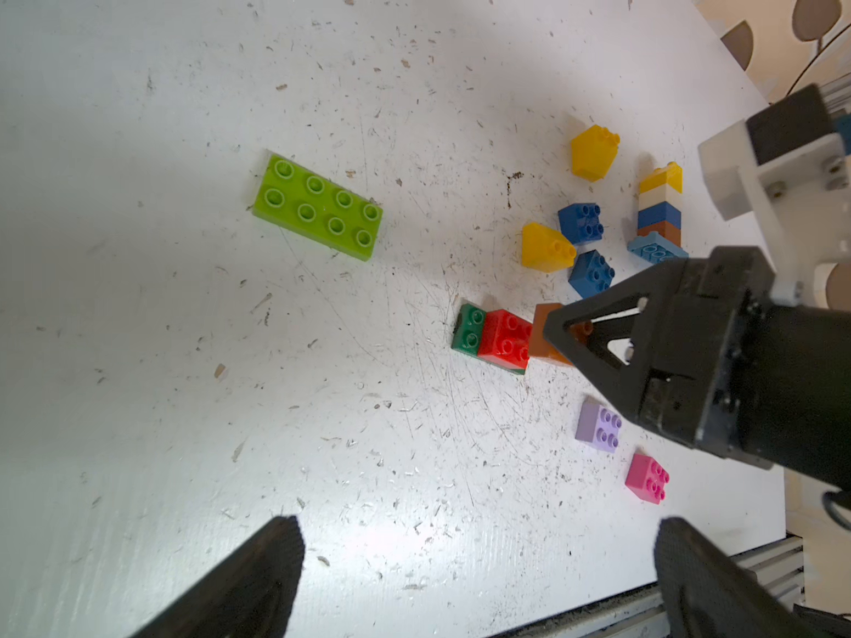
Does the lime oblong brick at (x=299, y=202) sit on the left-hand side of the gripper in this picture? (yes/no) Yes
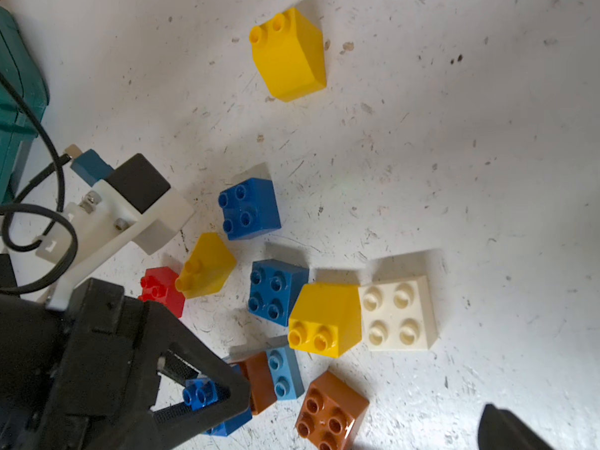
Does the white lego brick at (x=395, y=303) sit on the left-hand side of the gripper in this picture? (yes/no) No
